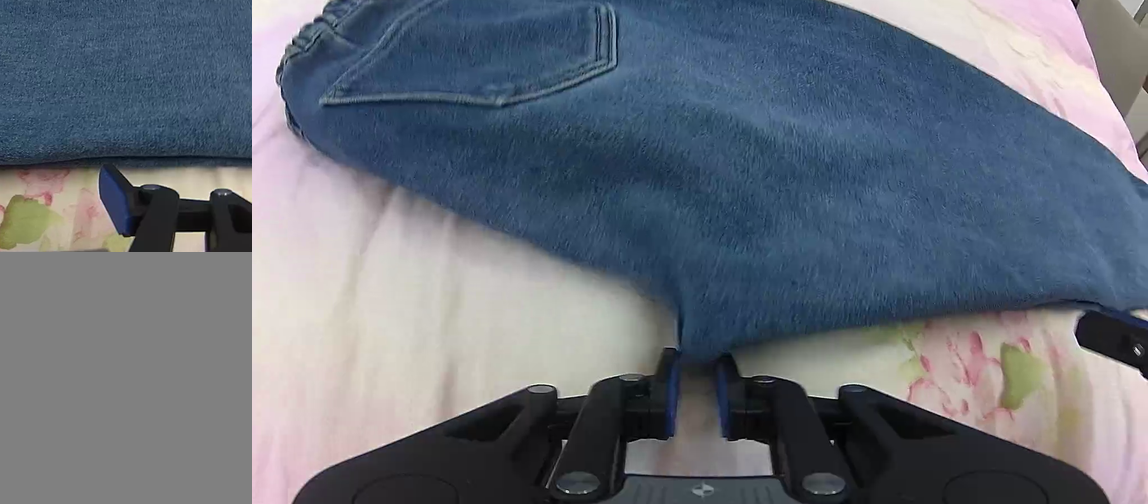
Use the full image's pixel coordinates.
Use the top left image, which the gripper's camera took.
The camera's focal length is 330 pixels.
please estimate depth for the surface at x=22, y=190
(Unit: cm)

around 20.3 centimeters

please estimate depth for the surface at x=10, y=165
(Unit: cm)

around 21.4 centimeters

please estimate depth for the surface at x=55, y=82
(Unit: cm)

around 25.9 centimeters

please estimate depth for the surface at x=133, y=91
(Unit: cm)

around 24.7 centimeters

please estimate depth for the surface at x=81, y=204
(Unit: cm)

around 19.7 centimeters

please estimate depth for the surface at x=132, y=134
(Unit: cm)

around 22.5 centimeters

